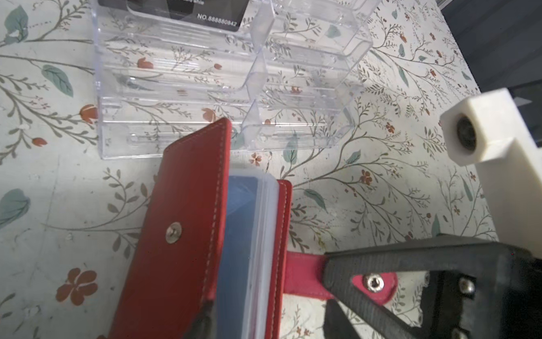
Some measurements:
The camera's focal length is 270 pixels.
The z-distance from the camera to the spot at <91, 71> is 17.6 cm.
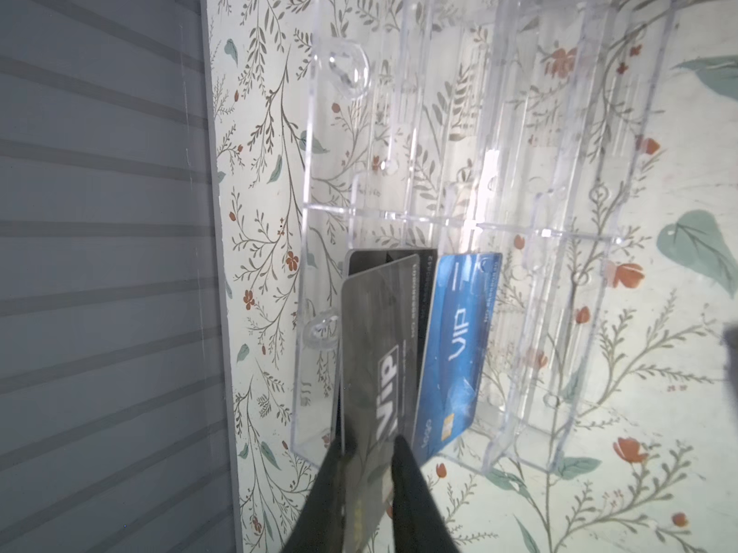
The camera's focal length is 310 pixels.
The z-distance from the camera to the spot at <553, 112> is 15.1 cm.
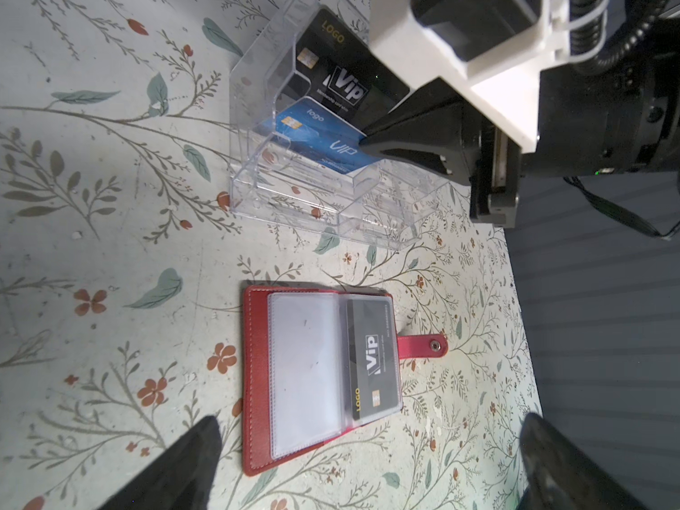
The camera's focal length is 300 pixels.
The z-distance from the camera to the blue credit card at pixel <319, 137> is 21.9 cm.
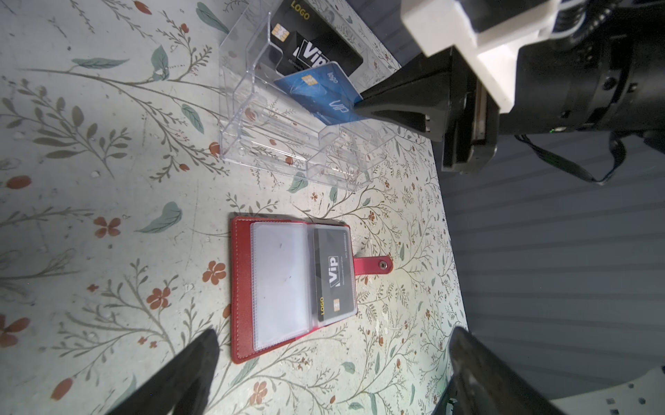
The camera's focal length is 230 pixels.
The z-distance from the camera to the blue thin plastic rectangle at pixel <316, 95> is 19.1 cm.
